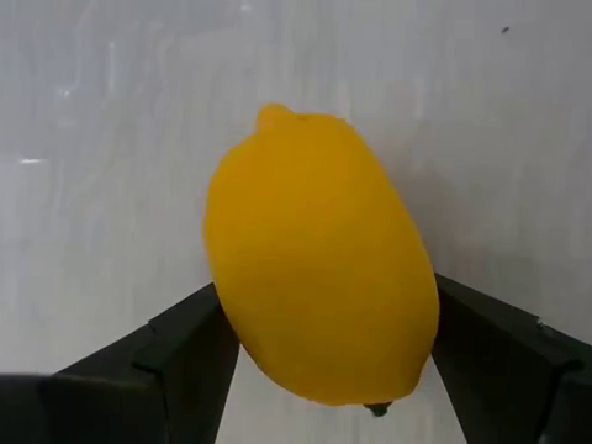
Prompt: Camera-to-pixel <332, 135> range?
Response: around 3.2 inches

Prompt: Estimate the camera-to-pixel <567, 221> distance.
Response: around 4.0 inches

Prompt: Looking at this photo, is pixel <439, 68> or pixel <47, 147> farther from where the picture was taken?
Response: pixel <47, 147>

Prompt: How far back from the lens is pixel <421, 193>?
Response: around 4.3 inches

